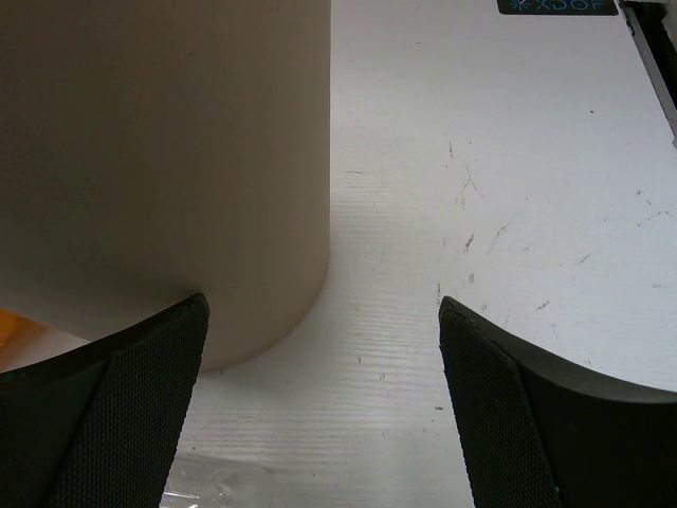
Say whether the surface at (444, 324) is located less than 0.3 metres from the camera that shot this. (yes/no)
yes
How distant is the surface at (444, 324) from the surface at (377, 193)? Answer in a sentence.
It's about 0.175 metres.
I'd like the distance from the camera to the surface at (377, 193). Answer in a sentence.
The surface at (377, 193) sits about 0.299 metres away.
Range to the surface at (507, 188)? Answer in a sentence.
That's 0.297 metres.
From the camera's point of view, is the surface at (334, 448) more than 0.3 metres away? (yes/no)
no
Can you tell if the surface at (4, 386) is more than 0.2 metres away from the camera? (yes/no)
no
